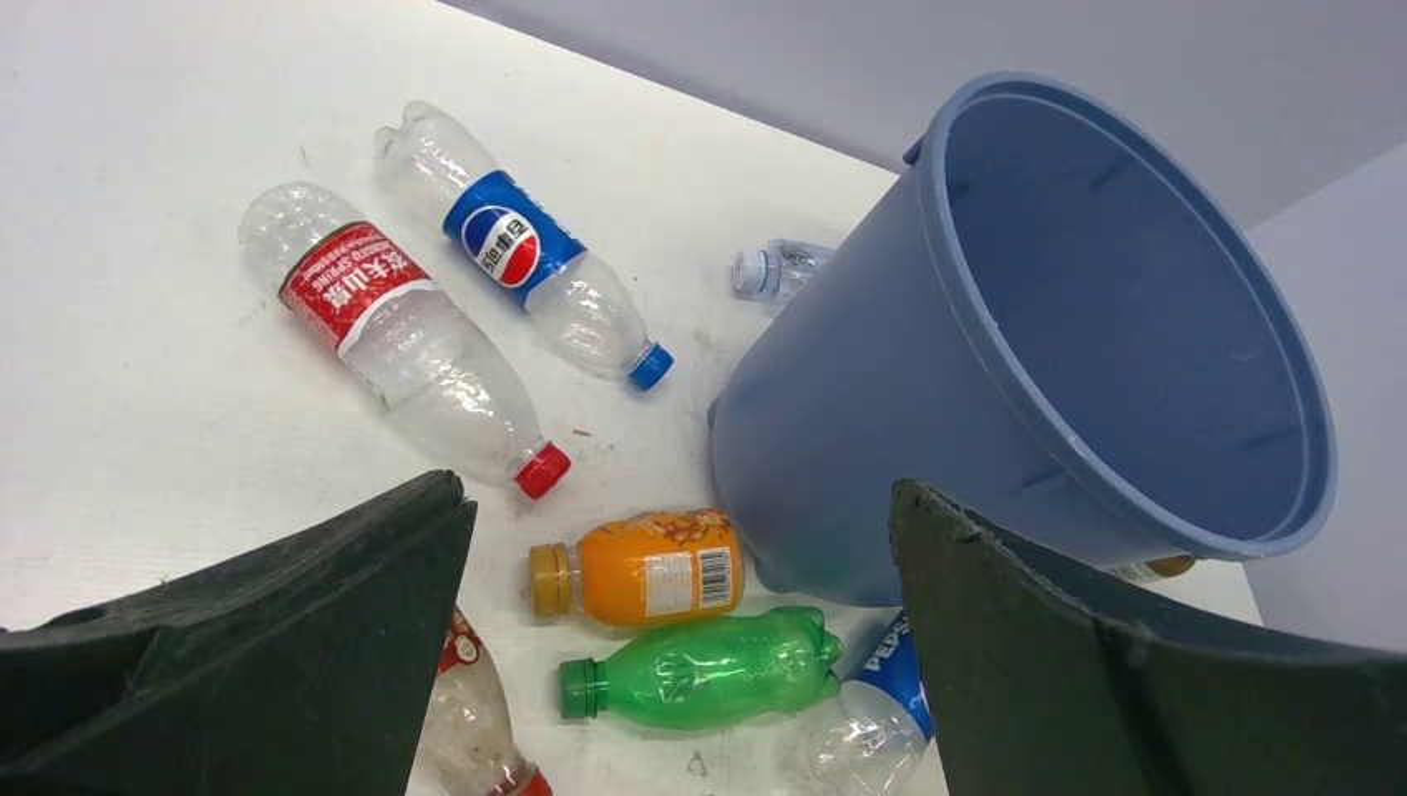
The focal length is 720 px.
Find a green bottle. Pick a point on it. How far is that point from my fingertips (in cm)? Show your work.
Where the fingertips would meet: at (674, 488), depth: about 14.9 cm
Green bottle: at (715, 670), depth: about 39.5 cm
Forward = object depth - fingertip depth = 39.5 - 14.9 = 24.6 cm
Right of the fingertips: about 1.4 cm
Down from the fingertips: about 12.8 cm
Total distance = sqrt(forward^2 + right^2 + down^2) = sqrt(24.6^2 + 1.4^2 + 12.8^2) = 27.8 cm
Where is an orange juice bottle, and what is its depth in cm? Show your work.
Location: (652, 571)
Edge pixels: (532, 587), (740, 554)
Span in pixels = sqrt((740 - 532)^2 + (587 - 554)^2) = 211 px
True span: about 11.6 cm
Depth = focal length * true span / span in pixels = 720 * 11.6 / 211 = 39.6 cm
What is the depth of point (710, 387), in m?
0.536
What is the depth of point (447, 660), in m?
0.337
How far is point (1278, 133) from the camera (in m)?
0.712
